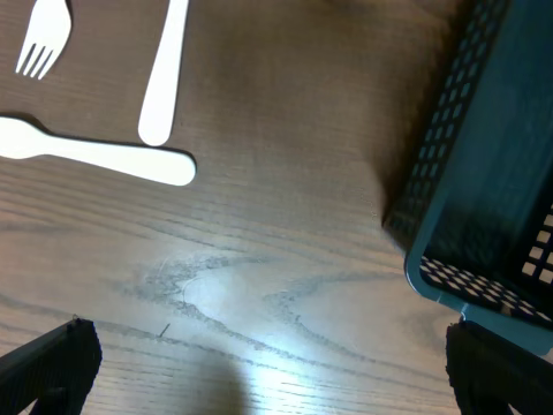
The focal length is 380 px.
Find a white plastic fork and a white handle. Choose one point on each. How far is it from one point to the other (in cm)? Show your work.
White plastic fork: at (48, 30), depth ≈ 25.0 cm
White handle: at (164, 166), depth ≈ 26.5 cm
Offset across the image ≈ 11.7 cm
Depth offset = 26.5 − 25.0 = 1.5 cm
Straight-line distance = √(offset across the image² + depth offset²) = √(11.7² + 1.5²) = 11.8 cm
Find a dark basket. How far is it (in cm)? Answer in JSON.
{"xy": [509, 220], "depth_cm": 28.1}
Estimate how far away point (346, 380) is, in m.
0.295
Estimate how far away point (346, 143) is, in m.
0.270
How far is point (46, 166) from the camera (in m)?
0.263
